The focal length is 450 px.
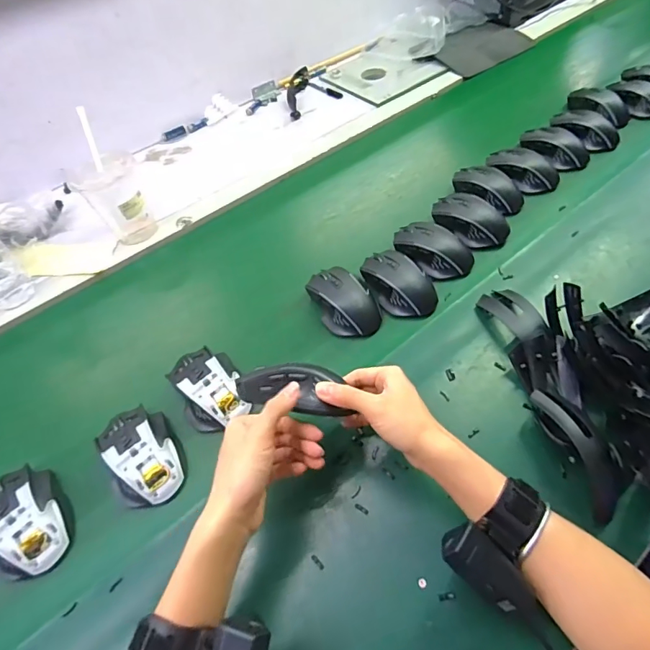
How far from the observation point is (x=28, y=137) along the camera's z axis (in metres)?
0.779

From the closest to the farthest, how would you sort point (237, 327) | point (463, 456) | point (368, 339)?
point (463, 456)
point (368, 339)
point (237, 327)

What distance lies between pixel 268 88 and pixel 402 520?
0.911 meters

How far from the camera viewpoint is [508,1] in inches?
37.37

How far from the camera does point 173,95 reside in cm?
86.5

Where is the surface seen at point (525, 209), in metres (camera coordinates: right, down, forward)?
(0.316, -0.181, 0.678)

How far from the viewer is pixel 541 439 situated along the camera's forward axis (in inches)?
18.23

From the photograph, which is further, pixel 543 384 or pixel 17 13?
pixel 17 13

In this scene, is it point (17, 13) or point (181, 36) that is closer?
point (17, 13)

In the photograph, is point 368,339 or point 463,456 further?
point 368,339

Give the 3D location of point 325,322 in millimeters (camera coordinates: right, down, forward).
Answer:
(1, -6, 589)

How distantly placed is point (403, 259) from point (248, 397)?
0.286 m

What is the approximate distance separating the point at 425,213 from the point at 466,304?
17.6cm

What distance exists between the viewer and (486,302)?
1.821 feet

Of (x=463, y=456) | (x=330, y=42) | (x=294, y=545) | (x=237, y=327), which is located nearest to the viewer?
(x=463, y=456)

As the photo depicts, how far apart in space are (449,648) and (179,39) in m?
0.974

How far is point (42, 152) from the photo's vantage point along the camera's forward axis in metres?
0.804

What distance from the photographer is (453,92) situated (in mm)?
887

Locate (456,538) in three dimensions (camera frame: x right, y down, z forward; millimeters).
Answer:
(103, 164, 360)

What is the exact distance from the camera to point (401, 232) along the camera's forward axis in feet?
2.094

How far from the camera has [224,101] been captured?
923 mm

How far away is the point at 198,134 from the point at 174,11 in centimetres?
21.5

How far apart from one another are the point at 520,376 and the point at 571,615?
21.6 centimetres
